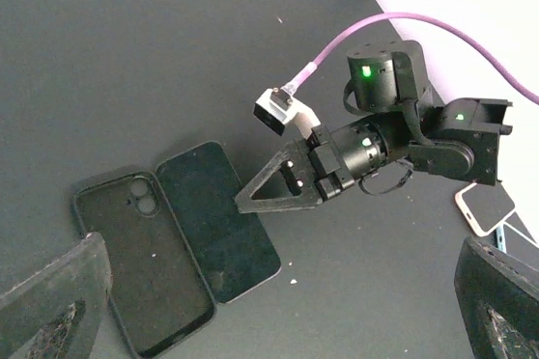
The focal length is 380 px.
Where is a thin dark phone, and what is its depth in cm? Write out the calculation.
Location: (234, 250)
Opposite edges: (184, 153), (252, 288)
Apparent span = √((252 - 184)² + (288 - 153)²) = 151 px
Actual span ≈ 14.9 cm
Distance from the camera = focal length × actual span / apparent span = 380 × 14.9 / 151 = 37.5 cm
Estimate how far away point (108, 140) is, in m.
0.36
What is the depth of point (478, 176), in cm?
33.8
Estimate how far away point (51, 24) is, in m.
0.39
